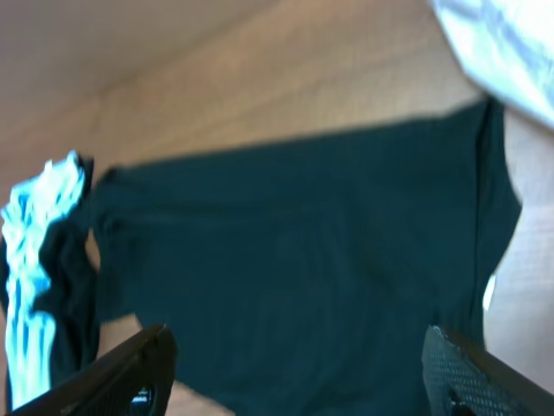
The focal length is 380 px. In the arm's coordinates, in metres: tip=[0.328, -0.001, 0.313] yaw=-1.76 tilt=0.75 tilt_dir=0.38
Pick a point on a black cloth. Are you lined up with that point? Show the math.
Black cloth: pixel (302, 247)
Where the gripper would land if it went straight down: (442, 293)
Gap right in the picture ≈ -0.159 m
Gap up in the picture ≈ 0.051 m
Picture right, in the arm's axes = (cos(yaw), sin(yaw)) = (cos(-1.76), sin(-1.76)) = (-0.188, -0.982)
Picture up, in the arm's axes = (-sin(yaw), cos(yaw)) = (0.982, -0.188)
Move = gap right × picture right + gap up × picture up = -0.159 × (-0.188, -0.982) + 0.051 × (0.982, -0.188) = (0.080, 0.147) m
Target = tip + move = (0.328, -0.001) + (0.080, 0.147) = (0.408, 0.146) m
Length of the move = √(0.080² + 0.147²) = 0.167 m
Lined up (within 0.02 m)? 0.167 ≥ 0.02, so no
